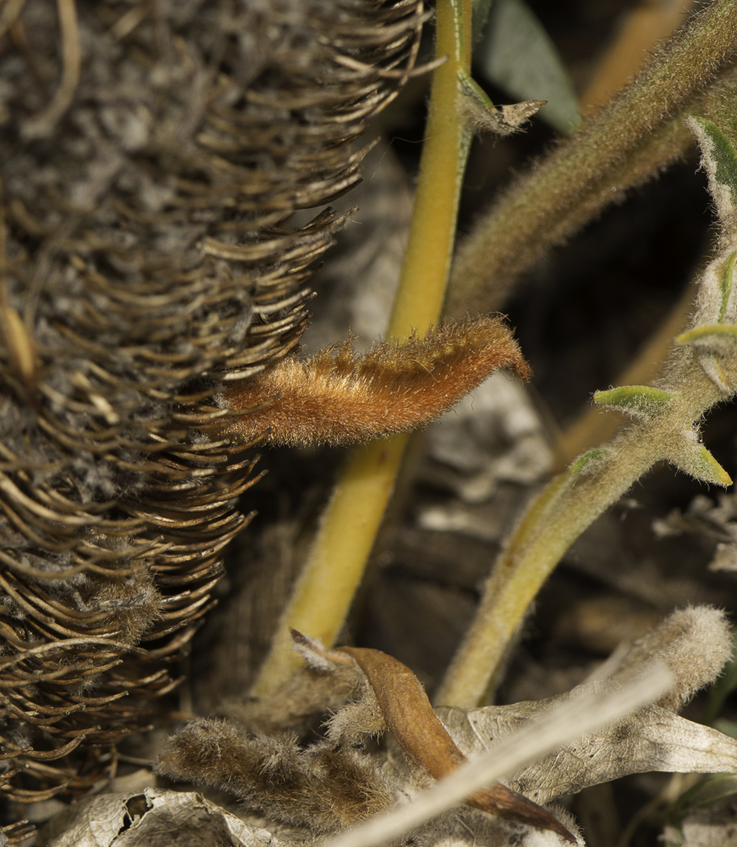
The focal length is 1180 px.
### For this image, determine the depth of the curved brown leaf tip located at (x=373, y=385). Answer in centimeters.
12.5

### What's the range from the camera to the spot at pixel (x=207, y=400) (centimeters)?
12.5

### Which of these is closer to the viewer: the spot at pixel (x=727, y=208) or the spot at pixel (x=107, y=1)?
spot at pixel (x=107, y=1)

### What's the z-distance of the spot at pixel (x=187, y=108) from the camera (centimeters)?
10.5

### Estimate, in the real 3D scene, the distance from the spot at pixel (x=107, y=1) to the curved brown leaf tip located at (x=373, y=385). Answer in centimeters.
4.6

